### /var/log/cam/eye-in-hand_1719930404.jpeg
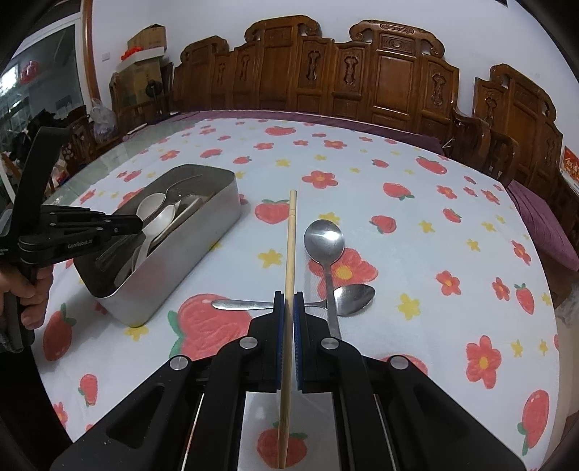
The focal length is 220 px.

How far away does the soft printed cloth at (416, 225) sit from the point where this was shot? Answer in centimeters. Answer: 26.4
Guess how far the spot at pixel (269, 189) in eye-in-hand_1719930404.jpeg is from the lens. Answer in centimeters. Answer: 32.5
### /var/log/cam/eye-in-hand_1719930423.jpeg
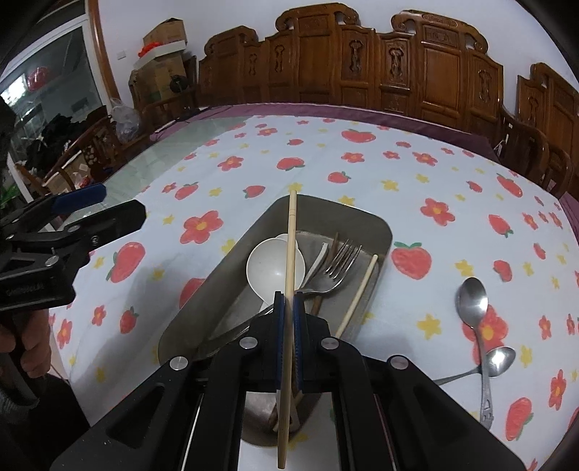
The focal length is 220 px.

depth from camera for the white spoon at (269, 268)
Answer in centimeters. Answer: 21.0
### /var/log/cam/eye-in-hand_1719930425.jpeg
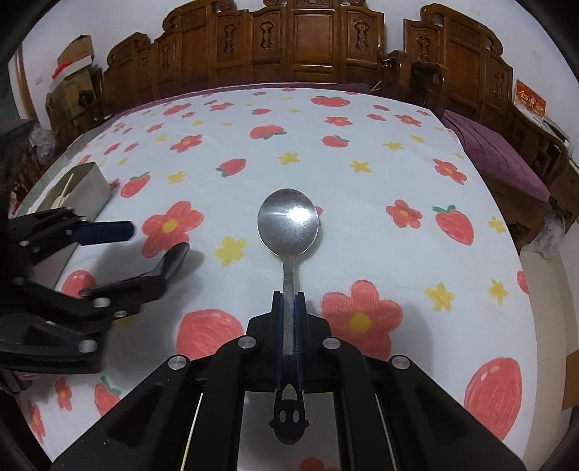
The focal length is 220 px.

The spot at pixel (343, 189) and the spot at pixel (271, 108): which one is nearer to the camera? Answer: spot at pixel (343, 189)
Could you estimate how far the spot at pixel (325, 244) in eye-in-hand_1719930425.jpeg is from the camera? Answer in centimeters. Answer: 16.9
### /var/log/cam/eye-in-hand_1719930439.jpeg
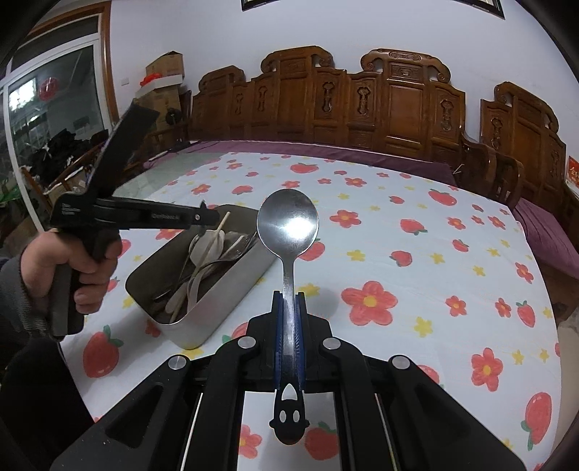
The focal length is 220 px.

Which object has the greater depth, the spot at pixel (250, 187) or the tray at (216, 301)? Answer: spot at pixel (250, 187)
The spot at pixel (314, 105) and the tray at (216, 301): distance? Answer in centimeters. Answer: 134.2
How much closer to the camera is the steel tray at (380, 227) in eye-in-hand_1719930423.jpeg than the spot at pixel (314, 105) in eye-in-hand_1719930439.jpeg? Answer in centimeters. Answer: 97.8
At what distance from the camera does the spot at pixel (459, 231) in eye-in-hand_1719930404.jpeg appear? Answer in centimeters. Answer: 25.5
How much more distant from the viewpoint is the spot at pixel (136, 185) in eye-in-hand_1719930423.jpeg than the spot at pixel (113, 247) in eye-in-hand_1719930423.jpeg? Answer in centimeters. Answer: 15.2
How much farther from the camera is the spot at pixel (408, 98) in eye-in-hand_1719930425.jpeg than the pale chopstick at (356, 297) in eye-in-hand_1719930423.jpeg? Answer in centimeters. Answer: 25.4
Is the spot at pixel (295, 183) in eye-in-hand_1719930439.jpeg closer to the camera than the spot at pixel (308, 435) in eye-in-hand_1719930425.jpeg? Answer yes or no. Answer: No.
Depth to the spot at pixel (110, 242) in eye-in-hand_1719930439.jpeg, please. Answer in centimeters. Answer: 14.4
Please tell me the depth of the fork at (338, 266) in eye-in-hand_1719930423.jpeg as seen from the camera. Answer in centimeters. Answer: 22.2
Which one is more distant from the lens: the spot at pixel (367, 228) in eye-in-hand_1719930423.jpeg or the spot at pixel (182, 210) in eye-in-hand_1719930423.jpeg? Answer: spot at pixel (182, 210) in eye-in-hand_1719930423.jpeg
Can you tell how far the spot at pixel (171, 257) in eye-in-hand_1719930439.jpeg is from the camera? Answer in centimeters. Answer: 29.0
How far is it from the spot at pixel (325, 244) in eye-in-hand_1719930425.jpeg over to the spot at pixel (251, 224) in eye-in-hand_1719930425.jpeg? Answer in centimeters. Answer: 6.4
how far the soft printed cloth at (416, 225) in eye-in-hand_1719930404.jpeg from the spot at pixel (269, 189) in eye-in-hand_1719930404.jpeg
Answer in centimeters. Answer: 21.7
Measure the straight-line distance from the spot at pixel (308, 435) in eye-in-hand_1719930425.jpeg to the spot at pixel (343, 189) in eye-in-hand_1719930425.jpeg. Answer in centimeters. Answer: 20.1
